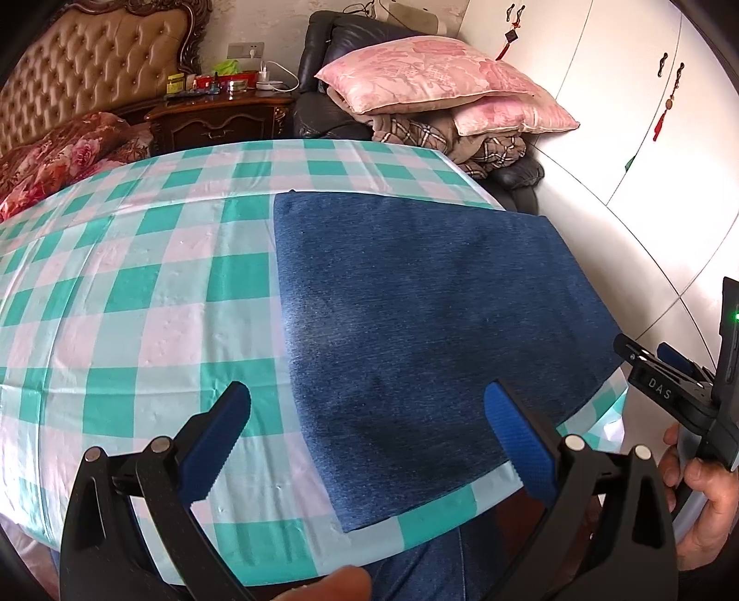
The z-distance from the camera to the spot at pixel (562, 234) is 86.1cm.
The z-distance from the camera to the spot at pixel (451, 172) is 48.2cm.
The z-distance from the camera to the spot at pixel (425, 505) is 14.5cm.
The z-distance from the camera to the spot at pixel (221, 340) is 19.1cm.
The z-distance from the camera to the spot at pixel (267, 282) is 23.4cm.
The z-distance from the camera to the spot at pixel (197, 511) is 11.4cm.
